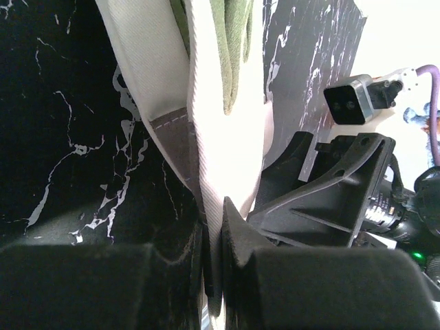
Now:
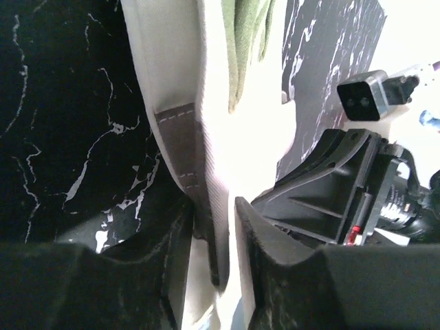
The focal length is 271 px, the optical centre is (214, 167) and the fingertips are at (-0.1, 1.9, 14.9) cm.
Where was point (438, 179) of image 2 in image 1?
[421, 182]
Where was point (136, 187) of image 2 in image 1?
[106, 205]
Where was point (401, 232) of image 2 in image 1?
[387, 235]
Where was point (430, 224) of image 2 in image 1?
[415, 227]
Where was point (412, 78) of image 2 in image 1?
[396, 82]
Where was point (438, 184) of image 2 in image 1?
[422, 187]
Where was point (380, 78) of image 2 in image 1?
[365, 82]
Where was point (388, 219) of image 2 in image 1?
[373, 222]
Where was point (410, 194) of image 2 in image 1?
[394, 196]
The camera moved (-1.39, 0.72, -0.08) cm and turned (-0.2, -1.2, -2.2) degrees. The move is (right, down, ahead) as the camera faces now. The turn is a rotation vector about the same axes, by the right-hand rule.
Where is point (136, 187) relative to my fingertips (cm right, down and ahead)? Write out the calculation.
Same point in image 1: (106, 205)
Lens distortion: small
Corrected for the turn = (106, 205) rotated by (0.2, 1.2, 2.2) degrees = (111, 200)
Disparity in x = 111 - 136 = -25 px
Pixels from centre = 111 - 214 = -103 px
Depth = (focal length × move right - pixels from centre × move ahead) / disparity = (271 × (-1.39) - (-103) × (-0.08)) / (-25) = (-376.69 - 8.24) / (-25) = -384.93 / (-25) = 15.4 cm
Right of the camera = (x - centre x) × depth / focal length = (136 - 214) × 15.4 / 271 = -4.4 cm
Down from the camera = (y - centre y) × depth / focal length = (187 - 167) × 15.4 / 271 = 1.1 cm
Offset = (right, down, depth) - fingertips = (-4.4, 1.1, 15.4) - (-0.1, 1.9, 14.9) = (-4.3, -0.8, 0.5) cm
Would closing now pinch that exact spot? maybe
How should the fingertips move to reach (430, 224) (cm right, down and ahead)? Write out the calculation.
Same point in image 1: (415, 227)
Lens distortion: small, but the point shifts too little to triangulate reliably
Estimated depth ≈ 25.6 cm
Right of the camera ≈ 20.8 cm
Down from the camera ≈ 5.5 cm
Offset = (right, down, depth) - fingertips = (20.8, 5.5, 25.6) - (-0.1, 1.9, 14.9) = (20.9, 3.6, 10.7) cm
Would closing now pinch that exact spot? no
